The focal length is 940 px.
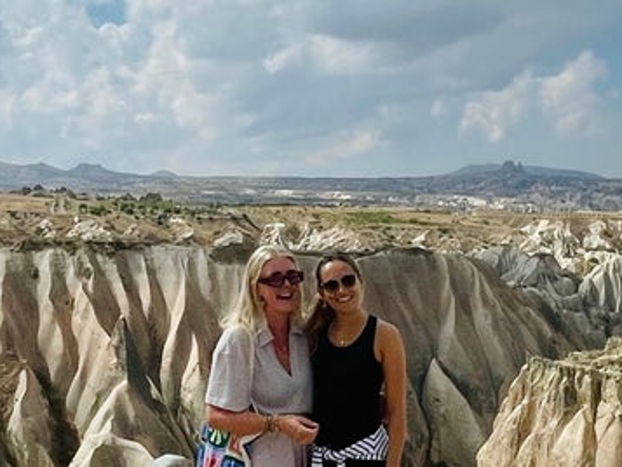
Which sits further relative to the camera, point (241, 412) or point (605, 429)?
point (605, 429)

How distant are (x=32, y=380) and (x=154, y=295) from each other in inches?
314

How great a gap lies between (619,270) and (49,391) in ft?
116

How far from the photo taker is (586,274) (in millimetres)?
60649

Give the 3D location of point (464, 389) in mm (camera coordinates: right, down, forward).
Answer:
(6092, 6195, 37066)

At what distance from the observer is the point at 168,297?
3818 cm

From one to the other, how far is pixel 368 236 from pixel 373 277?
120ft

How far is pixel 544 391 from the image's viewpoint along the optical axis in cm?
2305

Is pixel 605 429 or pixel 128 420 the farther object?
pixel 128 420

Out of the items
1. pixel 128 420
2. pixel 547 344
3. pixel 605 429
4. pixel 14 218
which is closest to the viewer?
pixel 605 429

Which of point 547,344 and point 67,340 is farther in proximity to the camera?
point 547,344

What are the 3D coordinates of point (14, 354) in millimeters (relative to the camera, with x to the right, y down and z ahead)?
(-10332, 4230, 33115)

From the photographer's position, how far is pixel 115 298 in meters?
37.3

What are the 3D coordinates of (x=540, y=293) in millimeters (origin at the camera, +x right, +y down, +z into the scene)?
(11917, 3117, 48221)

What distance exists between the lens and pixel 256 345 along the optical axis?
4754 mm

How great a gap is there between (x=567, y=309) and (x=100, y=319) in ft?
80.7

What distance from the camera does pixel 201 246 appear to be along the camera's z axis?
134ft

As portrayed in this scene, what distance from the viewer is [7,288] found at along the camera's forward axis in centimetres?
3603

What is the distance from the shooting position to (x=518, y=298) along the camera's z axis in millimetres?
44163

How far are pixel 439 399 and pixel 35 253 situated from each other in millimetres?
16988

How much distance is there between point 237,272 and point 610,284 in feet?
83.1

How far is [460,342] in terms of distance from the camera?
39.1m

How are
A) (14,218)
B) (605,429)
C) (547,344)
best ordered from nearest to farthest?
(605,429)
(547,344)
(14,218)
